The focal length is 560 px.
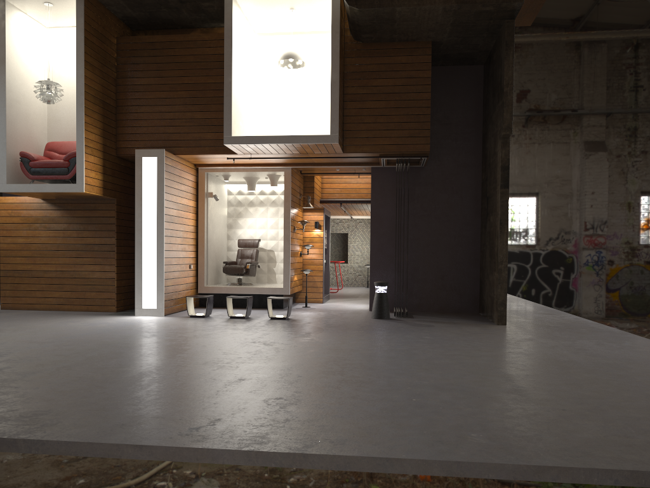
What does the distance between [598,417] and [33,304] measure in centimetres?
1060

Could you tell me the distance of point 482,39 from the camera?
10.1 meters

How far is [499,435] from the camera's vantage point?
3.66 m

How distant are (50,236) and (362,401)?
8979 millimetres

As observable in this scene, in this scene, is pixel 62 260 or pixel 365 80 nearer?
pixel 365 80

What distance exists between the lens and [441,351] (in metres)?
6.88

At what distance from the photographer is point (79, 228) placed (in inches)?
437

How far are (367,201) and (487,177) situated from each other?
4136 millimetres

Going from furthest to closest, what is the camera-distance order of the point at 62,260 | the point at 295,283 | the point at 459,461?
the point at 295,283
the point at 62,260
the point at 459,461

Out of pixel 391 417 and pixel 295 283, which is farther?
pixel 295 283

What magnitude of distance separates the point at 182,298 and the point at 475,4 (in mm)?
7481

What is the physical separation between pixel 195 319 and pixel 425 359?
4.98 metres

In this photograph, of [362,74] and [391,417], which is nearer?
[391,417]

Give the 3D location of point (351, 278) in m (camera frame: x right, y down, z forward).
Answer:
(1.00, 0.25, 21.35)

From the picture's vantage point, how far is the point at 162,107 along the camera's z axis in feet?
35.5

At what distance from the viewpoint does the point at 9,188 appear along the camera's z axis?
998cm

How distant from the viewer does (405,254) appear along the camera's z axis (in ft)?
38.6

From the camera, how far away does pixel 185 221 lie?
11460 millimetres

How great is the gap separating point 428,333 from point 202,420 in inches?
202

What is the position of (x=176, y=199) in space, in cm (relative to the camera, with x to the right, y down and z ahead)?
(-289, -142, 1097)

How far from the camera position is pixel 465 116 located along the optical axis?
454 inches

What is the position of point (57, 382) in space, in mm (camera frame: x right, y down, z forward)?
(-2400, 986, 5044)

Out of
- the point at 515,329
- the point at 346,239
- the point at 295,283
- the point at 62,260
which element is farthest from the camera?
the point at 346,239
